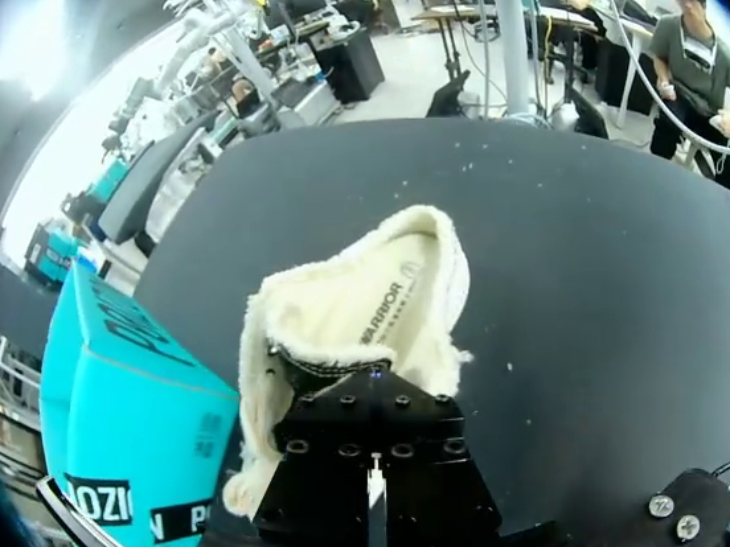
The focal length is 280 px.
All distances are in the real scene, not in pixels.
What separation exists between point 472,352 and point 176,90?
3.956 m

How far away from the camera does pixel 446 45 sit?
0.946 metres

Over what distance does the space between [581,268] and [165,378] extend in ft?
1.079

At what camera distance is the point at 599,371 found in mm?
136

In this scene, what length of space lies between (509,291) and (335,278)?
12.9 cm

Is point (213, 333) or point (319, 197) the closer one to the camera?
point (213, 333)

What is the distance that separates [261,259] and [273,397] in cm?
20.4

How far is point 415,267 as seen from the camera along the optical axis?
200 mm

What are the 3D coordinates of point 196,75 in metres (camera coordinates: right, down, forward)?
(-2.182, -2.509, 2.410)

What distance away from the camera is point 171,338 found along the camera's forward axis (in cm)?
28.7

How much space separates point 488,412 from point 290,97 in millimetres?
2061

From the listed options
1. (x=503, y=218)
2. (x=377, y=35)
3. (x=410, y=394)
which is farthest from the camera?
(x=377, y=35)

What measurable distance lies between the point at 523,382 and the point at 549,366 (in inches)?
0.88

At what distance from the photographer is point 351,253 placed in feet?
0.600

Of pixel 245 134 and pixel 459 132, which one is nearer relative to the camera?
pixel 459 132

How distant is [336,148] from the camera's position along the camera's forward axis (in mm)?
362

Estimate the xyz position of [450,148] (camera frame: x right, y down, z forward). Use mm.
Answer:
(96, -142, 285)

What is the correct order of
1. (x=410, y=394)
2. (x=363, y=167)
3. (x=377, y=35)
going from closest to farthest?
(x=410, y=394) → (x=363, y=167) → (x=377, y=35)

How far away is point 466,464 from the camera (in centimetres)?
6.1

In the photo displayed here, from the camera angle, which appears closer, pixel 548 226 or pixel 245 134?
pixel 548 226

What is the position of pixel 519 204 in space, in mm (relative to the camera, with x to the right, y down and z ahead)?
(140, -63, 222)

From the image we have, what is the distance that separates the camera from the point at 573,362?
14.8 cm

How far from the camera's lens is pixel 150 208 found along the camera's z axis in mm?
848
